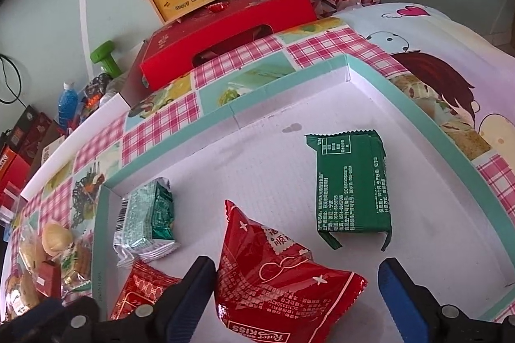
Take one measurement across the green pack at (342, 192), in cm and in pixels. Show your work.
Physical size ≈ 4.1 cm
Edges: (315, 195), (387, 189)
Size in pixels = √((387 − 315)² + (195 − 189)²) = 72 px
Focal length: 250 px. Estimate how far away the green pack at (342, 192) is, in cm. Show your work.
Depth = focal length × physical size / size in pixels = 250 × 4.1 / 72 = 14.2 cm
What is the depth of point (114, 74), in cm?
48.7
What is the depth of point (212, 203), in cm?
19.7
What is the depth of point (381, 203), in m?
0.131
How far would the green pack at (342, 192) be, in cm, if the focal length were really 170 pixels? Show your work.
Depth = focal length × physical size / size in pixels = 170 × 4.1 / 72 = 9.7 cm
